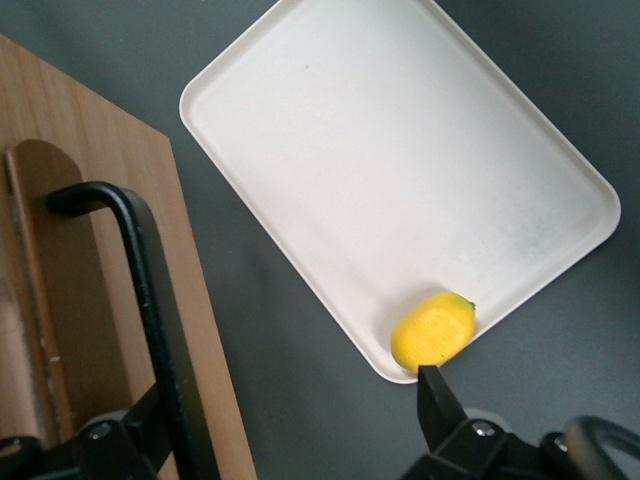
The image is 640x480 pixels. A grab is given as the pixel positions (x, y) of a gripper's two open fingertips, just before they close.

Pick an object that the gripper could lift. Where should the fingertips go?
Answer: [[406, 296], [456, 359]]

